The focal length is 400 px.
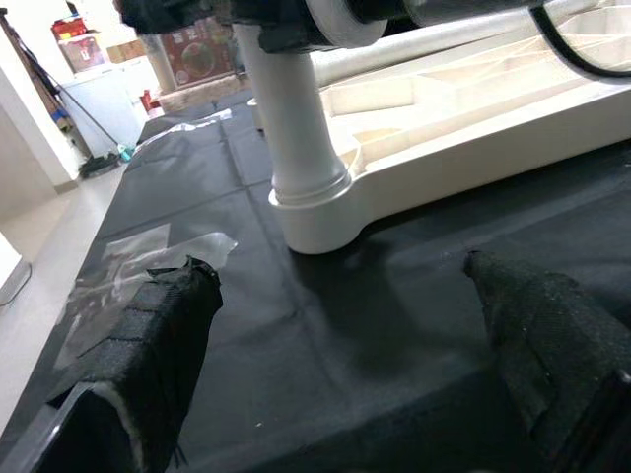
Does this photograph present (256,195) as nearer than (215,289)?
No

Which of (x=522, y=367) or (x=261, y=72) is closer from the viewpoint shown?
(x=522, y=367)

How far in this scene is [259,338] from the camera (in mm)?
217

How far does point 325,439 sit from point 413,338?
6.0cm

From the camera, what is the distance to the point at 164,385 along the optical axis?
7.2cm

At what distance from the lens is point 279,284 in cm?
25.4

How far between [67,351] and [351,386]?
0.606ft

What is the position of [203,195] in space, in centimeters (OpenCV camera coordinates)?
(-11.8, -4.4, 41.6)

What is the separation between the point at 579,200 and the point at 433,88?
223 mm

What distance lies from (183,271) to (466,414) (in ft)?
0.435

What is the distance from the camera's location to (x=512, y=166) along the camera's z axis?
28.7 centimetres

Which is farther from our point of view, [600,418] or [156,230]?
[156,230]

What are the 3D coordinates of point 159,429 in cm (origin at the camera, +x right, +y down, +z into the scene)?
(-2.8, 3.4, 7.1)

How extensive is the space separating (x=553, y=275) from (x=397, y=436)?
0.367 ft

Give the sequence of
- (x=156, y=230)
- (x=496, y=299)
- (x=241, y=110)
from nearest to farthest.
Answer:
(x=496, y=299) → (x=156, y=230) → (x=241, y=110)

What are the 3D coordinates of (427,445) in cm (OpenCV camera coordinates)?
(4.4, 8.2, 15.8)

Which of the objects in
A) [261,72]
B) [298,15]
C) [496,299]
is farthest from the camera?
[261,72]

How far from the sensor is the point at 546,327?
0.071m

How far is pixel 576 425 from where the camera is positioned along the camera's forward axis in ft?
0.209

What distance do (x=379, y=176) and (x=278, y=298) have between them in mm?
104

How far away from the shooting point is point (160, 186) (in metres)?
0.476

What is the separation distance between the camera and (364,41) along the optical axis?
0.171 m

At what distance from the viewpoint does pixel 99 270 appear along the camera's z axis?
1.091 feet
